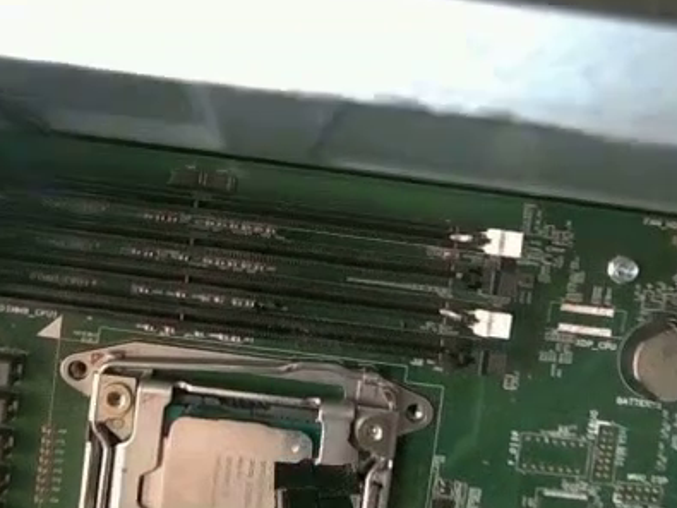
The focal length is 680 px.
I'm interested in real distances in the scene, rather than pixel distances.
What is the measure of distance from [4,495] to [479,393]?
137 mm

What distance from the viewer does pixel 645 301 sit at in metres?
0.201

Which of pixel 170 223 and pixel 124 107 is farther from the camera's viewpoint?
pixel 170 223

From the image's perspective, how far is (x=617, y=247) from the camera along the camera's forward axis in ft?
0.655

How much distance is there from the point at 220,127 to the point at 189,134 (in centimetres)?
2.1

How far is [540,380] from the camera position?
0.654ft

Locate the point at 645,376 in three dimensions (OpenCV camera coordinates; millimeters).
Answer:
(84, 34, 196)

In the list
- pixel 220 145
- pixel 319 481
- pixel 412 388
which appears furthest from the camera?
pixel 412 388

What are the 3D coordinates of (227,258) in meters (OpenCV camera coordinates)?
(-0.031, 0.001, 0.187)

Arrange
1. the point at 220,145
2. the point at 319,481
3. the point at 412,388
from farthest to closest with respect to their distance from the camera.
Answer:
the point at 412,388
the point at 220,145
the point at 319,481

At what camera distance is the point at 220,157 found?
182 mm

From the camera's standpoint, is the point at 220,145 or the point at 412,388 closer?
the point at 220,145

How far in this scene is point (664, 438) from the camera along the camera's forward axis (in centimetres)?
20.4

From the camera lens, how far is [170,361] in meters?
0.185

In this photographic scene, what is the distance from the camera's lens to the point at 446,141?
0.416 feet

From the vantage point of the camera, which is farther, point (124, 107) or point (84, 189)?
point (84, 189)

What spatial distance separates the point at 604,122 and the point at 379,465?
0.162 metres

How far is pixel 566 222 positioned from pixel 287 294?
82 mm

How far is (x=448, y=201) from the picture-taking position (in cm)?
19.2

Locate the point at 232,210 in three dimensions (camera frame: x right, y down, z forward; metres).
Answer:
(-0.030, -0.012, 0.186)

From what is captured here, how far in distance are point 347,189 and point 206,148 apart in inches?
1.60

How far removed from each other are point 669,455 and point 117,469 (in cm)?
15.7

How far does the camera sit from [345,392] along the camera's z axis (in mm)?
191
